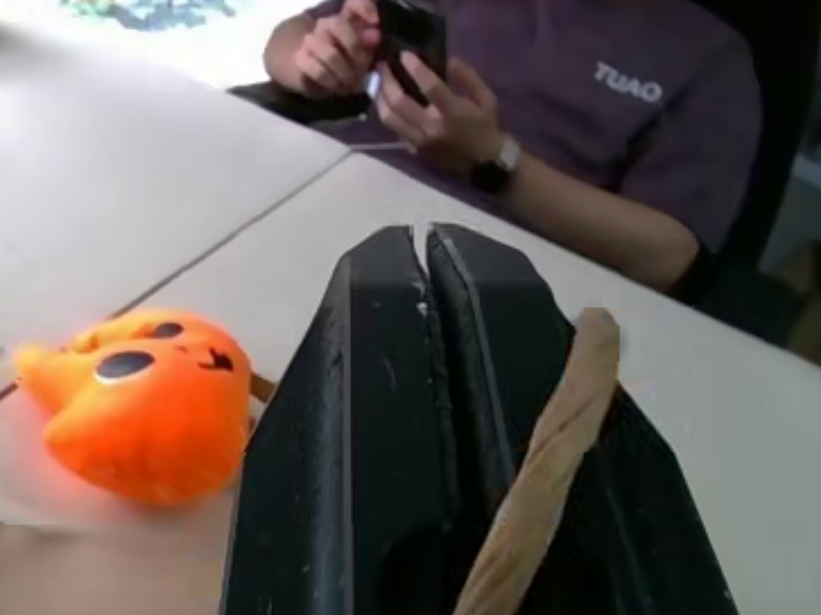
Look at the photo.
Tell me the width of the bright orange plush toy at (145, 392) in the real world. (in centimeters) 7.3 centimeters
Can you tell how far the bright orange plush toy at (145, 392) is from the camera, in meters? 0.290 meters
